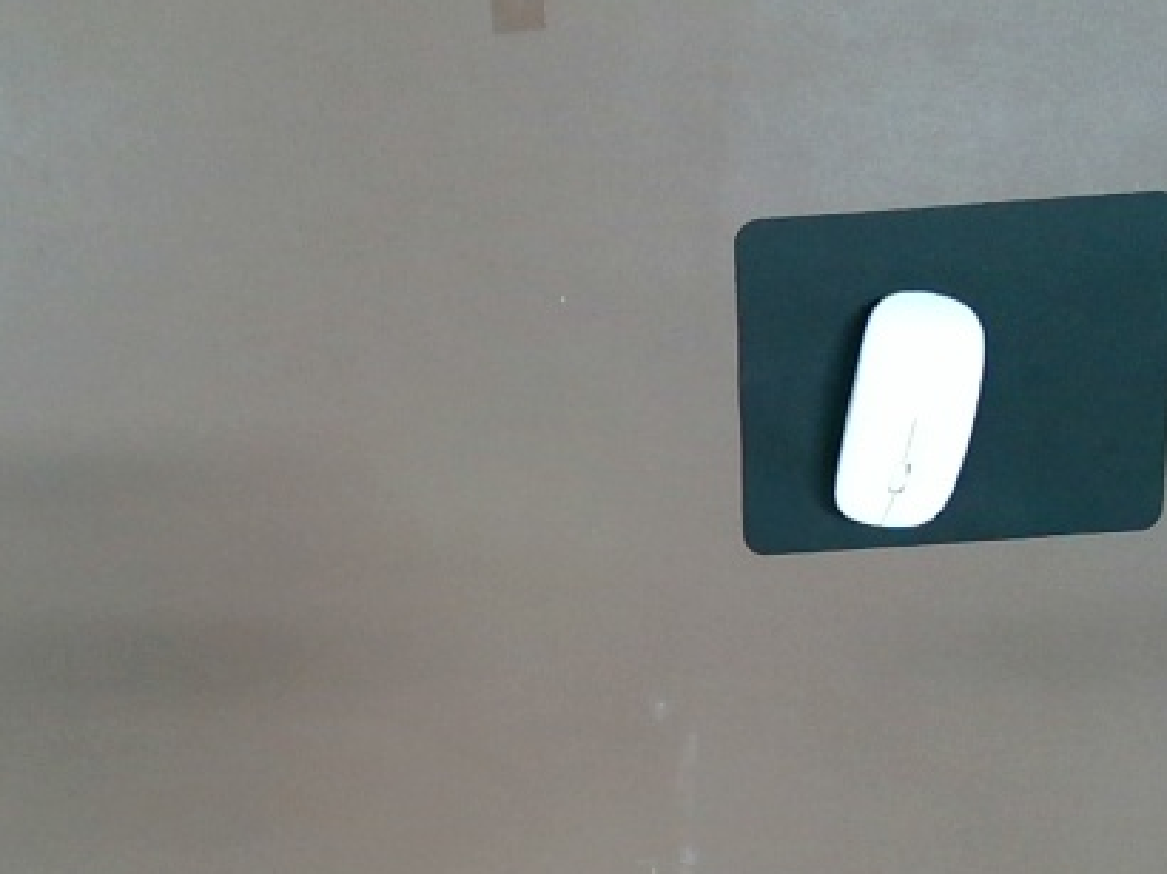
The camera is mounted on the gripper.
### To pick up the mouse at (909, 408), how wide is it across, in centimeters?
Best guess: 5.8 cm.

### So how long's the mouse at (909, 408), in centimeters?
11.3 cm end to end.

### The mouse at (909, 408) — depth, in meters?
The mouse at (909, 408) sits about 0.514 m away.

